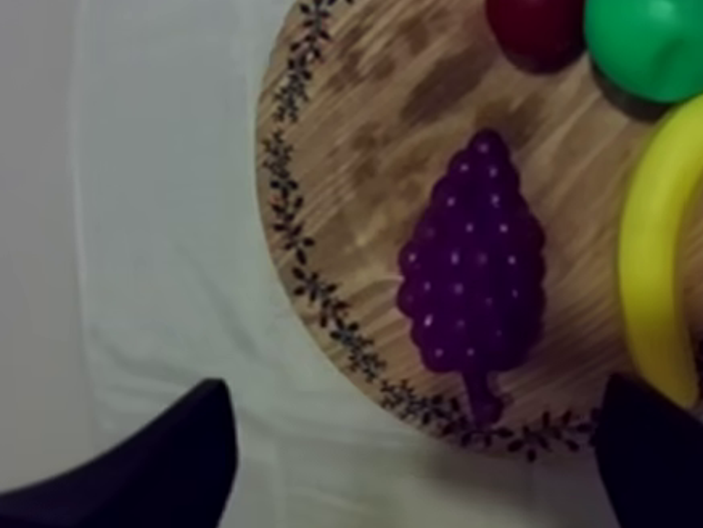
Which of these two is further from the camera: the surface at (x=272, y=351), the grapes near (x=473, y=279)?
The surface at (x=272, y=351).

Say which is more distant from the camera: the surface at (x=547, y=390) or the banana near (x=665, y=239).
The surface at (x=547, y=390).

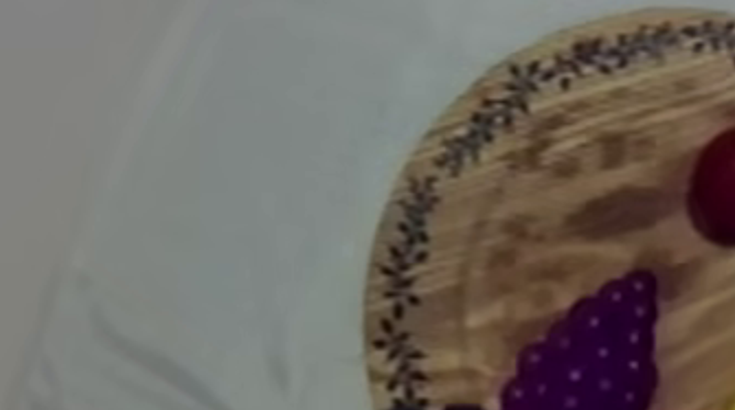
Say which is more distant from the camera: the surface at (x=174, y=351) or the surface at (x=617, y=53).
The surface at (x=174, y=351).

